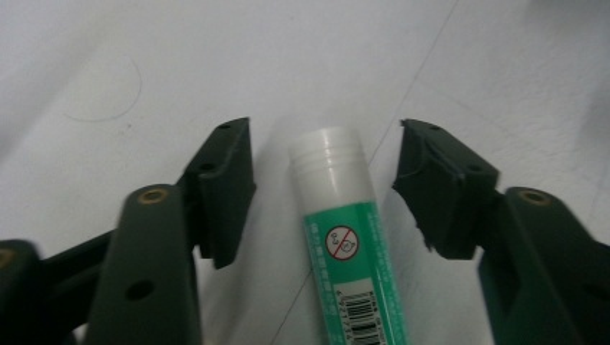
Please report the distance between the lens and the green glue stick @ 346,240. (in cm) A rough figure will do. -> The green glue stick @ 346,240 sits about 9cm away.
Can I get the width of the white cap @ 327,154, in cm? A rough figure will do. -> About 2cm across.
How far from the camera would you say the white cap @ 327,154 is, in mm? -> About 98mm.
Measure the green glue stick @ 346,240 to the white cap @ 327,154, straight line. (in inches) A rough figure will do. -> Around 1in, point to point.
